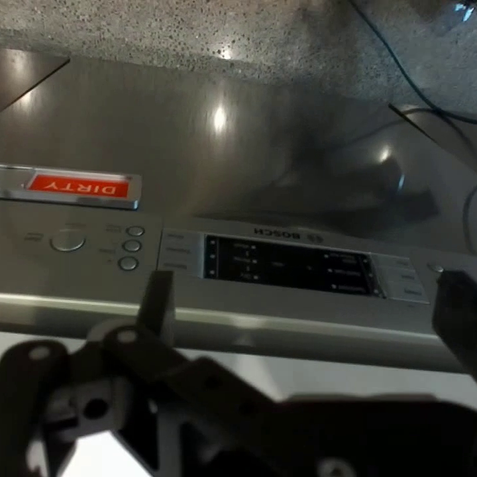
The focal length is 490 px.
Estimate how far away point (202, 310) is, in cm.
28.3
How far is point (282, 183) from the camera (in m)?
0.476
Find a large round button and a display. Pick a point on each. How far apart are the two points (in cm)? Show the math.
Large round button: at (67, 241), depth ≈ 31.3 cm
Display: at (291, 266), depth ≈ 32.4 cm
Offset across the image ≈ 14.7 cm
Depth offset = 32.4 - 31.3 = 1.1 cm
Distance = √(offset across the image² + depth offset²) = √(14.7² + 1.1²) = 14.7 cm
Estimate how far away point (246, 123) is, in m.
0.660
